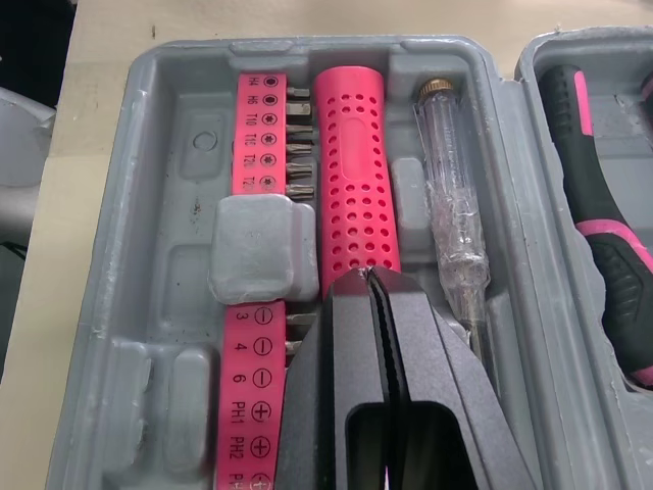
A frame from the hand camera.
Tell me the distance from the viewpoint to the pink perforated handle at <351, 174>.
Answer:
0.121 metres
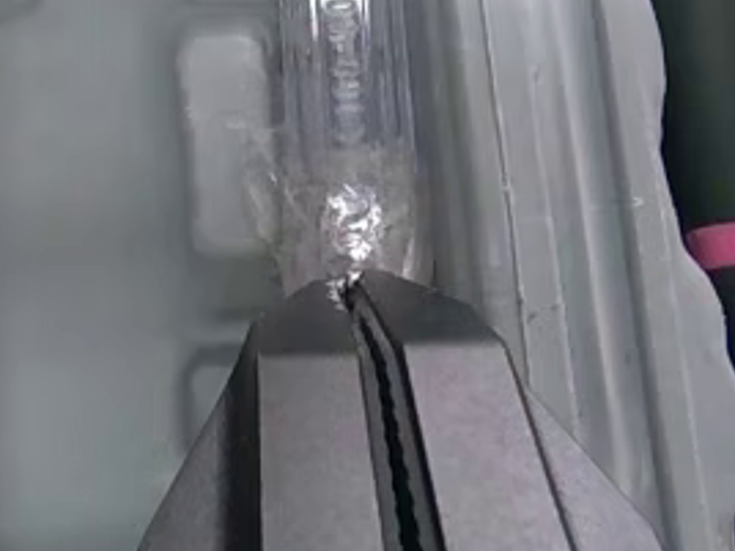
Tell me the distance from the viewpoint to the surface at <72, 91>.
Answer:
0.118 metres
